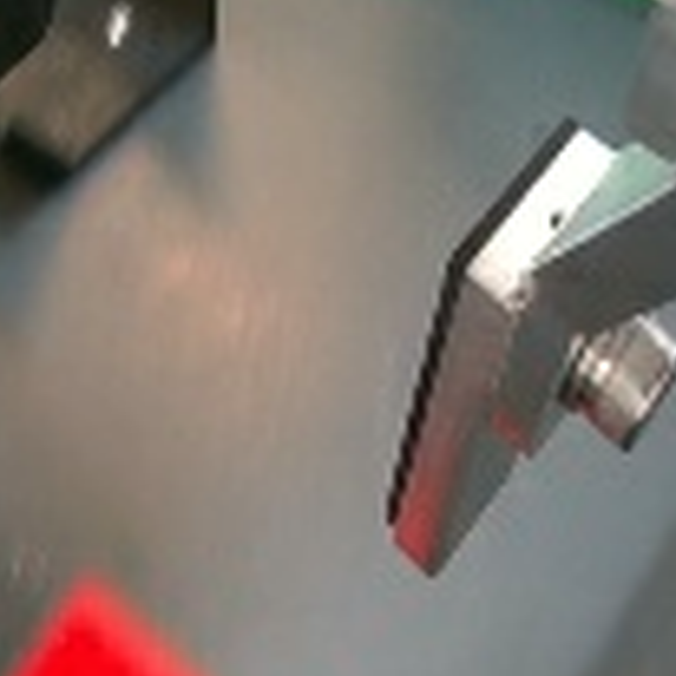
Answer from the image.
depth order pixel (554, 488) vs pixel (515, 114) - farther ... Pixel (515, 114)
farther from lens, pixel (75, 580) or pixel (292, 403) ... Pixel (292, 403)
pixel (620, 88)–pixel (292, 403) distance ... 17.4cm
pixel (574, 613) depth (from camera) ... 29.8cm
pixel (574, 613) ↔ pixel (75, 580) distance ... 14.0cm
